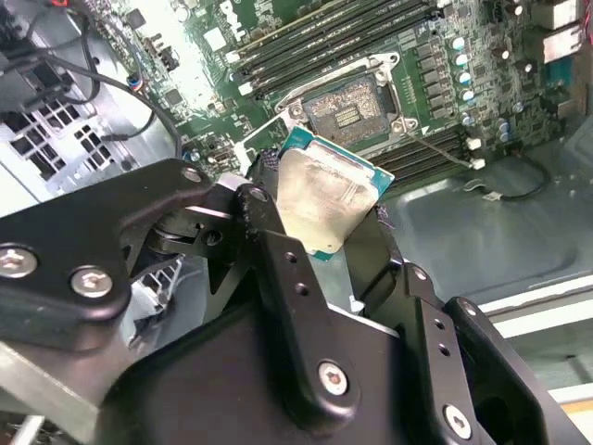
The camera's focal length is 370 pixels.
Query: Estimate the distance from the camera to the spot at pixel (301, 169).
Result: ~140 mm
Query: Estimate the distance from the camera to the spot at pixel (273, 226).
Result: ~100 mm
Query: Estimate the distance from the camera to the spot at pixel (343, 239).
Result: ~159 mm
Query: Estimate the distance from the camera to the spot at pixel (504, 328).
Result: ~223 mm
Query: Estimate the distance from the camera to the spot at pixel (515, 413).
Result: ~85 mm
